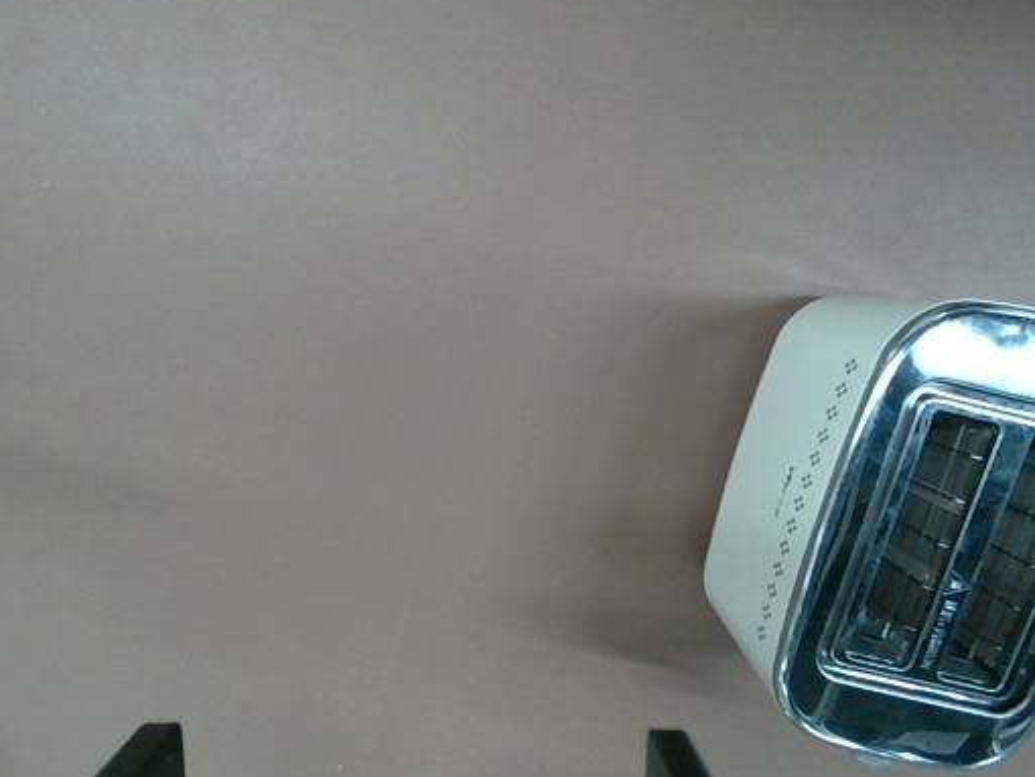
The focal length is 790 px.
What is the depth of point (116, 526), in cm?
60.0
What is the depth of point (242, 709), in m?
0.63
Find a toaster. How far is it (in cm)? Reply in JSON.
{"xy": [908, 567], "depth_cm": 42.5}
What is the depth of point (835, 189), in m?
0.54
